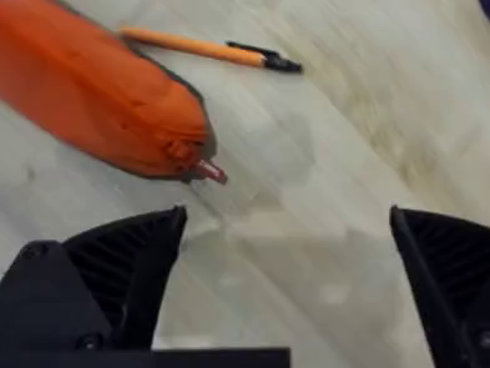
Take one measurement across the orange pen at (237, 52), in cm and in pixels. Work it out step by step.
True size ~ 14.4 cm
Opposite edges: (121, 28), (301, 66)
Apparent size = sqrt((301 - 121)**2 + (66 - 28)**2) = 184 px
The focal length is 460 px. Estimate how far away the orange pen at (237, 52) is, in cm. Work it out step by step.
Distance = focal length * true size / apparent size = 460 * 14.4 / 184 = 36.0 cm
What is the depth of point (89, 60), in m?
0.266
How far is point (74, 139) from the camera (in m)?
0.310
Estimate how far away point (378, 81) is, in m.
0.392
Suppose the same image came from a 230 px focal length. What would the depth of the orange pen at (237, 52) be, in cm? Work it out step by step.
Distance = focal length * true size / apparent size = 230 * 14.4 / 184 = 18.0 cm
